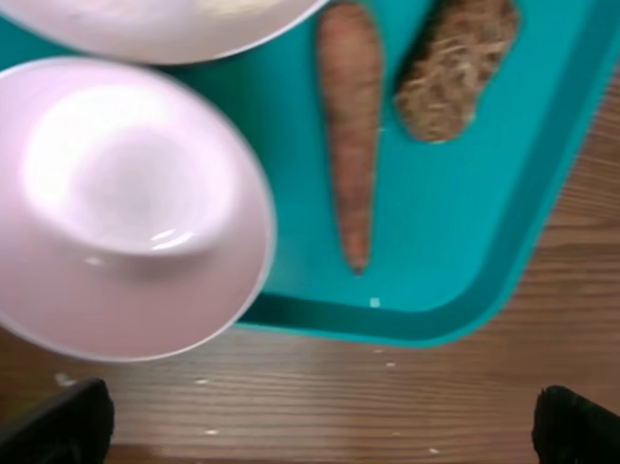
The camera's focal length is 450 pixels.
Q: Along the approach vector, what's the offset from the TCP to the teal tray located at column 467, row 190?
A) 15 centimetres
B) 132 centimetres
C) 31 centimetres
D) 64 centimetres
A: A
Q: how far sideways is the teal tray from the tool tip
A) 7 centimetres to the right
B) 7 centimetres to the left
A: A
